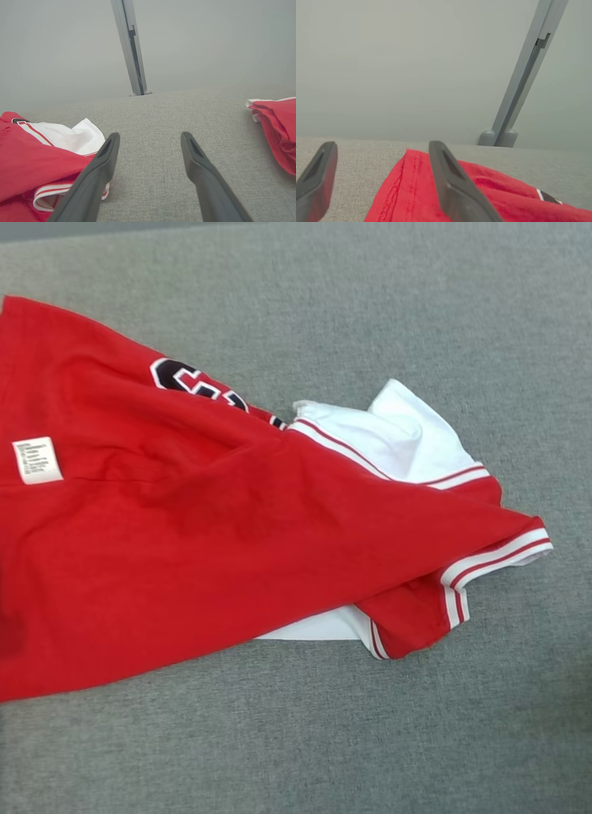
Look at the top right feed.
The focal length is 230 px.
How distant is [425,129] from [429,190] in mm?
404

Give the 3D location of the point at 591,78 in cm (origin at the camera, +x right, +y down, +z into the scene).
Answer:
(37.2, -8.1, 69.8)

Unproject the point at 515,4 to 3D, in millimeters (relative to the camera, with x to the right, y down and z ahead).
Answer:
(147, -226, 557)

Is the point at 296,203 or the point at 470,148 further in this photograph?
the point at 470,148

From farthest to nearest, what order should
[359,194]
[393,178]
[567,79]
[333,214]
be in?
[567,79]
[393,178]
[359,194]
[333,214]

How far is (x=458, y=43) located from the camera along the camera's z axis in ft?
1.842

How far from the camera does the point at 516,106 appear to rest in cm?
69.4

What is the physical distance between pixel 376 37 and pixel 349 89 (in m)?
0.137

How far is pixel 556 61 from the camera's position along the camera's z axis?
0.655 m

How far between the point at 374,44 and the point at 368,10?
0.070 metres

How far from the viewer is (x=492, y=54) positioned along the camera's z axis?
0.596 metres

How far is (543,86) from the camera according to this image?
0.679 m

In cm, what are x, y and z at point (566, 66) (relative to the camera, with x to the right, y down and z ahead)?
(29.7, -10.8, 66.6)

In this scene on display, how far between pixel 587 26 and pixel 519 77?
0.180 meters

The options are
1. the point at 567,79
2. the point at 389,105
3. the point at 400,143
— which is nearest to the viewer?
the point at 400,143

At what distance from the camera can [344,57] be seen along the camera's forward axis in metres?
0.503

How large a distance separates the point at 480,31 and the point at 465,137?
11.14 inches

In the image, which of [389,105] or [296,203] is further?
[389,105]

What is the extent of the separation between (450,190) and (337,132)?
57.1 cm

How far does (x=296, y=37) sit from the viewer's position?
1.494 ft

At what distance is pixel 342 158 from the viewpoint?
0.269 metres

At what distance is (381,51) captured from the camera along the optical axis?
521 mm

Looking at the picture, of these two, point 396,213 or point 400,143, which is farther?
point 400,143
